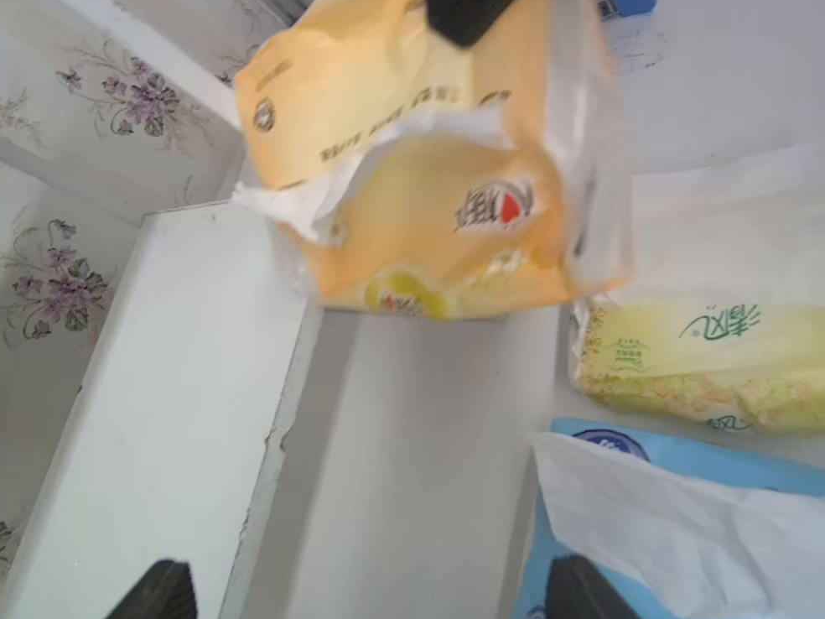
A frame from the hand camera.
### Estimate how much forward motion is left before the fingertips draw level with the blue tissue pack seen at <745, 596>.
I'd say 6 cm.

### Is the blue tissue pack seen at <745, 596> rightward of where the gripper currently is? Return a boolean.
True

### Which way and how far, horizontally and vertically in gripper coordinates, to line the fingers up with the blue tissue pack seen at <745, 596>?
It's 13 cm to the right and 9 cm down.

